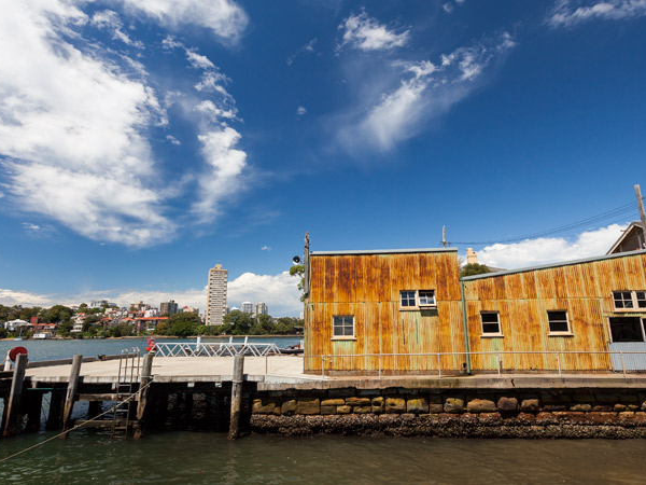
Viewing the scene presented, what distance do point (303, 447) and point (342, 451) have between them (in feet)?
4.87

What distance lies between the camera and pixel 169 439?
50.4 ft

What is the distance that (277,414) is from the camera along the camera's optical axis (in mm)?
14798

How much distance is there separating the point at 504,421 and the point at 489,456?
7.35 feet

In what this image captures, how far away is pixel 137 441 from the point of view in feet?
49.2

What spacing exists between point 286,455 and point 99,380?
862 centimetres

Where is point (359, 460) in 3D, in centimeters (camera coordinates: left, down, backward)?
(-122, 712, -1182)

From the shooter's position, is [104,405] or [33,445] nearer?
[33,445]

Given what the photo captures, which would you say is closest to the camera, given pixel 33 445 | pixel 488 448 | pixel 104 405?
pixel 488 448

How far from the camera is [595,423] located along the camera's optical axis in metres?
13.0

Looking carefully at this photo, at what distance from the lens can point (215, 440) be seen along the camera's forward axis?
14.9m

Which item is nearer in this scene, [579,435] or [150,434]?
[579,435]

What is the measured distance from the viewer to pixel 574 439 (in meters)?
12.9

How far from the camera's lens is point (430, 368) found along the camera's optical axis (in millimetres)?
15581

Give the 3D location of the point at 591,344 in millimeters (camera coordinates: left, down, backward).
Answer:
(-11570, 4393, -14896)

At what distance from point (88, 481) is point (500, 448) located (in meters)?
13.1

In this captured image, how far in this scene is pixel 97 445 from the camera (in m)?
14.6

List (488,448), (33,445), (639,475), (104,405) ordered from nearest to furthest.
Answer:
(639,475), (488,448), (33,445), (104,405)

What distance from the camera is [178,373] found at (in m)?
17.1

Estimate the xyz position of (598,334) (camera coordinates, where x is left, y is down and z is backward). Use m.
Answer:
(-11.88, 3.99, -14.92)

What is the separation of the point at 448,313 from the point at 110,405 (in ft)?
68.4

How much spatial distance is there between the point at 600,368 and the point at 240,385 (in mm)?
14923

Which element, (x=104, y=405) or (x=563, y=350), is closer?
(x=563, y=350)
